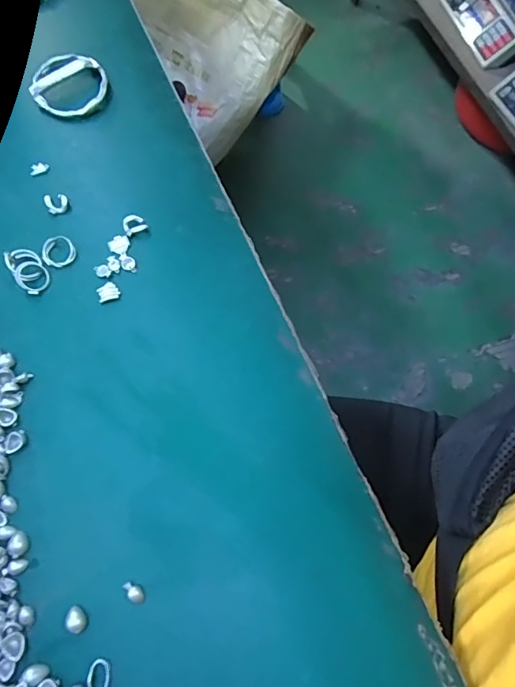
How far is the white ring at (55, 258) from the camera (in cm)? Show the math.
Opposite edges: (41, 252), (76, 252)
Real size: about 2.4 cm
Size in pixels = 76 - 41 = 35 px
Focal length: about 450 px
Distance = focal length * real size / size in pixels = 450 * 2.4 / 35 = 30.9 cm
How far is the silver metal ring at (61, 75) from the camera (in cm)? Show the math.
Opposite edges: (28, 88), (108, 87)
Real size: about 6.5 cm
Size in pixels = sqrt((108 - 28)^2 + (88 - 87)^2) = 80 px
Distance = focal length * real size / size in pixels = 450 * 6.5 / 80 = 36.6 cm
